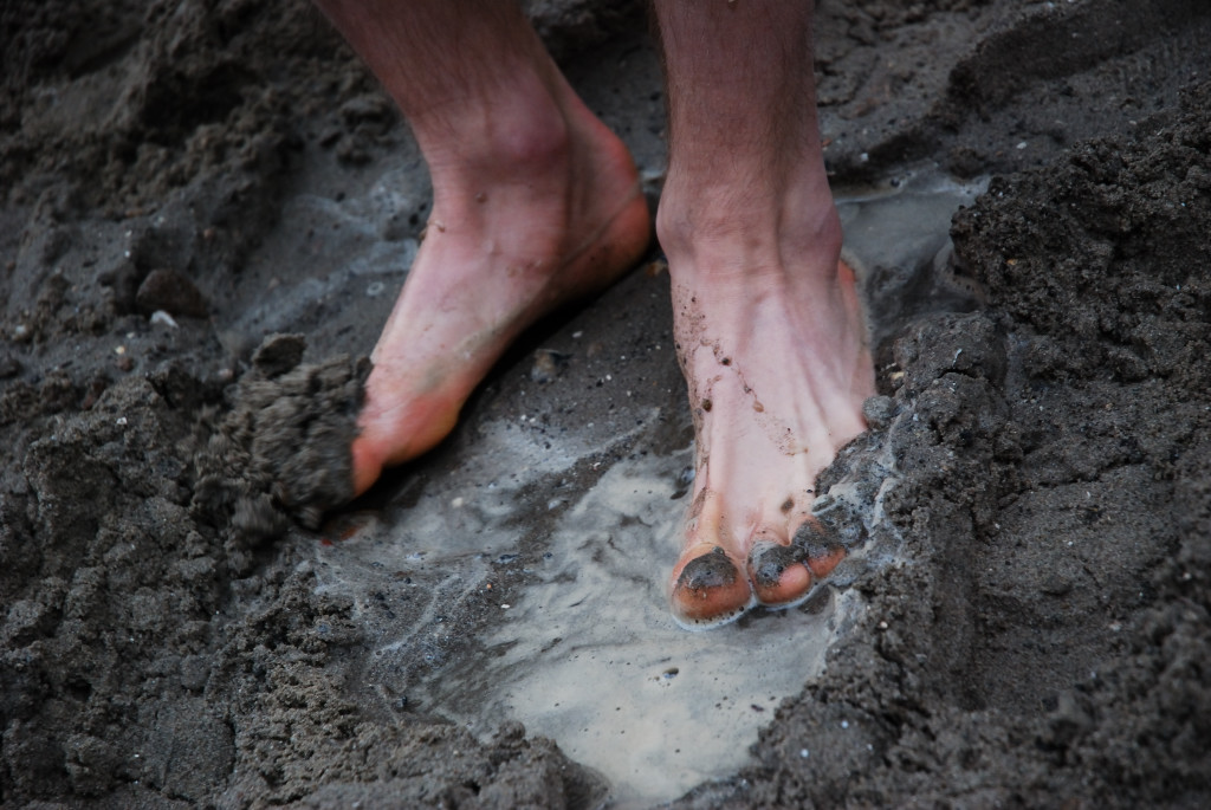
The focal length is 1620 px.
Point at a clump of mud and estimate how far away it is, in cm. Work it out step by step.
Position in the image: (284, 442)
Endpoints: (233, 539), (335, 357)
Apparent size = √((335 − 233)² + (539 − 357)²) = 209 px
True size ≈ 9.5 cm
Distance = focal length × true size / apparent size = 1620 × 9.5 / 209 = 73.6 cm
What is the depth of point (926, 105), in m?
0.81
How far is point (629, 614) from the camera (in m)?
0.64
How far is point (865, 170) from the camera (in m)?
0.81
